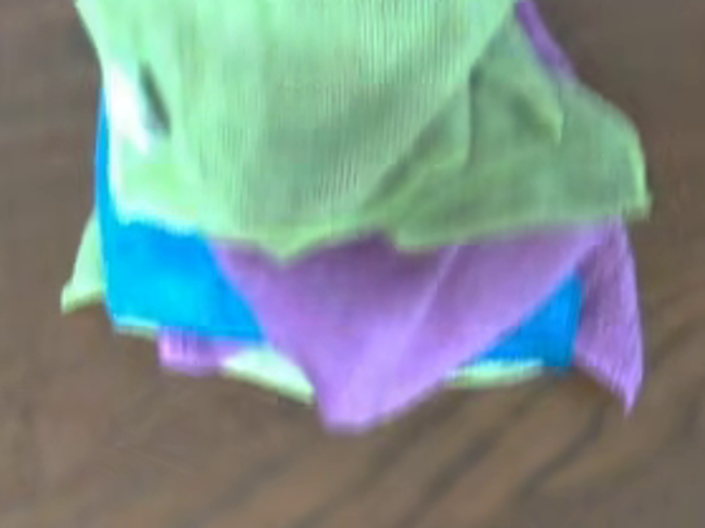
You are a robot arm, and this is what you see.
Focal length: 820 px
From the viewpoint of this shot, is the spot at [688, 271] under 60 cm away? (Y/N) Y
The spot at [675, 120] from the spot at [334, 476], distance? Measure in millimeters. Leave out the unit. 215
